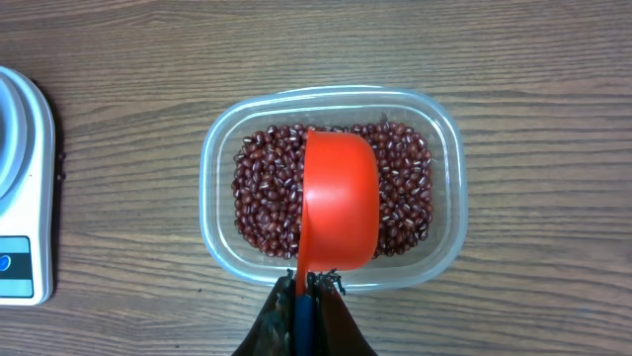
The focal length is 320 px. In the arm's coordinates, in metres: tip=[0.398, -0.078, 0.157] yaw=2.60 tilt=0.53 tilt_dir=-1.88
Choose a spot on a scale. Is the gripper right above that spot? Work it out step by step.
Scale: at (27, 127)
Going straight down, the gripper lands at: (341, 237)
Error right in the image: about -0.274 m
Error up in the image: about 0.092 m
Image right, in the arm's axes = (cos(yaw), sin(yaw)) = (cos(2.60), sin(2.60)) = (-0.857, 0.516)
Image up, in the arm's axes = (-sin(yaw), cos(yaw)) = (-0.516, -0.857)
Move = error right * image right + error up * image up = -0.274 * (-0.857, 0.516) + 0.092 * (-0.516, -0.857) = (0.187, -0.220) m
Goal = tip + move = (0.398, -0.078) + (0.187, -0.220) = (0.585, -0.298) m
Length of the move = sqrt(0.187^2 + (-0.220)^2) = 0.289 m
Lined up (within 0.02 m)? 0.289 >= 0.02, so no
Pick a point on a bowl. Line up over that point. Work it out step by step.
Bowl: at (354, 104)
Going straight down, the gripper lands at: (341, 237)
Error right in the image: about 0.011 m
Error up in the image: about 0.088 m
Image right, in the arm's axes = (cos(yaw), sin(yaw)) = (cos(2.60), sin(2.60)) = (-0.857, 0.516)
Image up, in the arm's axes = (-sin(yaw), cos(yaw)) = (-0.516, -0.857)
Move = error right * image right + error up * image up = 0.011 * (-0.857, 0.516) + 0.088 * (-0.516, -0.857) = (-0.055, -0.070) m
Goal = tip + move = (0.398, -0.078) + (-0.055, -0.070) = (0.343, -0.148) m
Length of the move = sqrt((-0.055)^2 + (-0.070)^2) = 0.089 m
Already lined up (within 0.02 m)? 0.089 >= 0.02, so no
